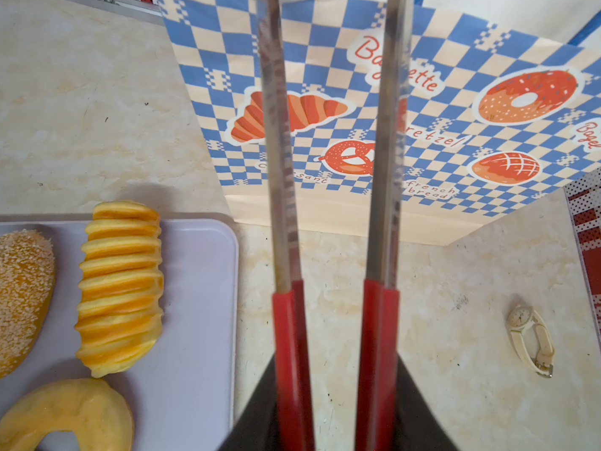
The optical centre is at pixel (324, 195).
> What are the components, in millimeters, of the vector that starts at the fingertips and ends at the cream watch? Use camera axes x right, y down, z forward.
(231, 89, 249)
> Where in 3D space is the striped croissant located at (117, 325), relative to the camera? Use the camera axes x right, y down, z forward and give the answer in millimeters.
(-186, 105, 244)
